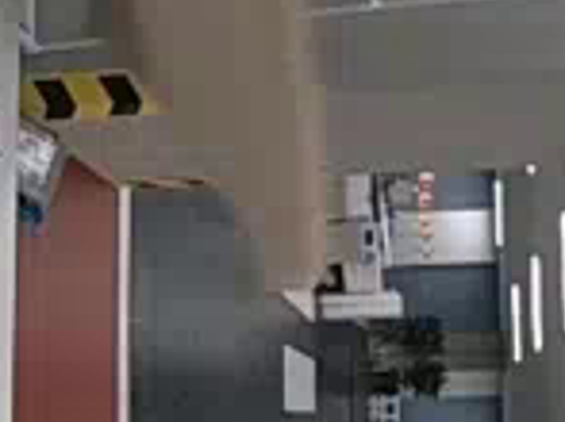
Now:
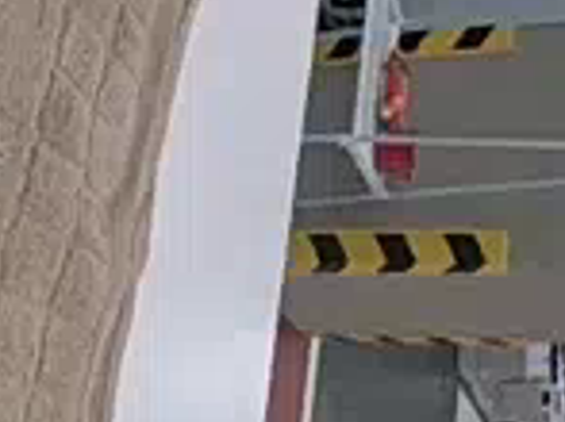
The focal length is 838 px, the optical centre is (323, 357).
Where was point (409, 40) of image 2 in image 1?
out of view
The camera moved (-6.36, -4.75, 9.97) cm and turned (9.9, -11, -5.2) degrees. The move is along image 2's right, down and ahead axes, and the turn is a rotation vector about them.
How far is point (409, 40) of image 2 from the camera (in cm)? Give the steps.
Same point in image 1: out of view, so can't triangulate
Depth by eye: about 238.4 cm
